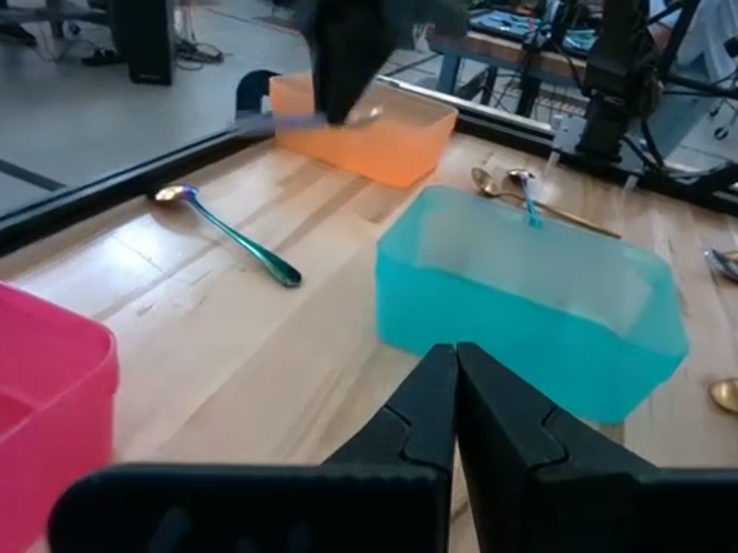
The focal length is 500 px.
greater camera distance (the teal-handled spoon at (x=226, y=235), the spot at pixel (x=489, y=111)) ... the spot at pixel (x=489, y=111)
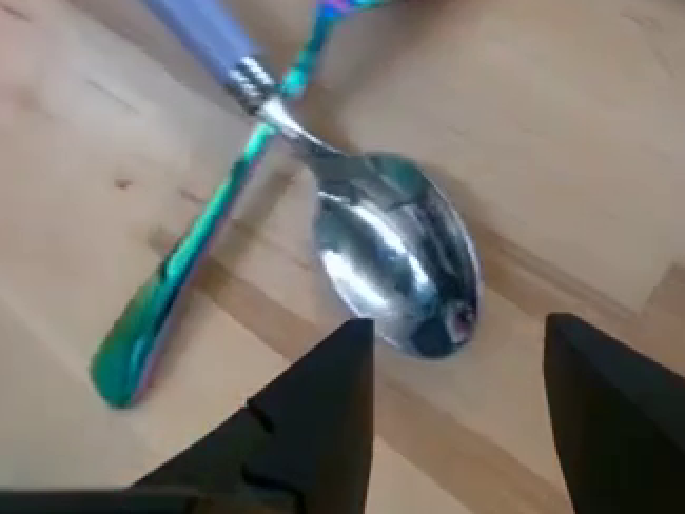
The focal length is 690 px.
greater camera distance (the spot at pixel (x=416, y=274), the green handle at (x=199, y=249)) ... the green handle at (x=199, y=249)
